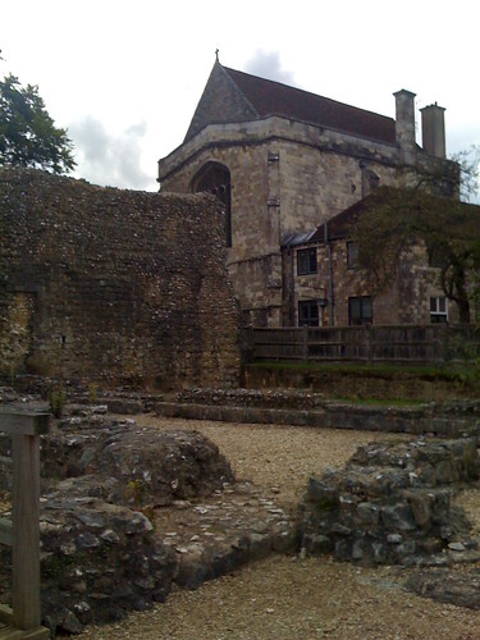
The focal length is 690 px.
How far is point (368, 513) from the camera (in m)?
5.531
